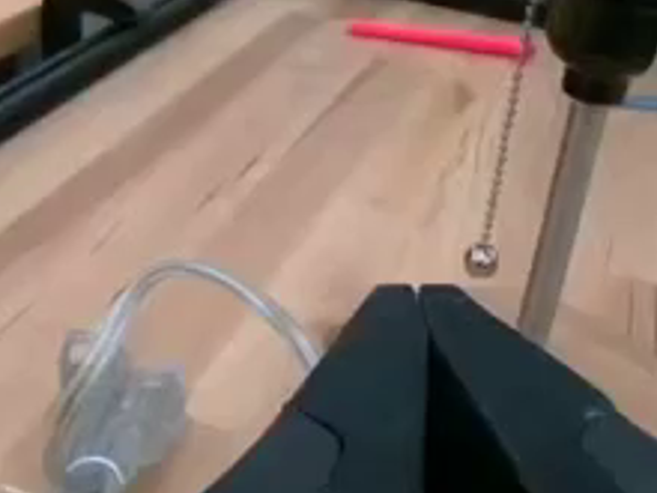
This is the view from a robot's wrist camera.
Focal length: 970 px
Q1. Tell me the distance between the camera and the point at (x=85, y=392). I need it in centimetres. Digits only.
A1. 34.2

Q2. Guess how far the point at (x=407, y=354) is from the lens. I need it in centimetres. Digits only.
A2. 8.7

Q3. At what distance from the camera does the point at (x=592, y=276) appear? I need it in centimetres. Digits only.
A3. 46.1

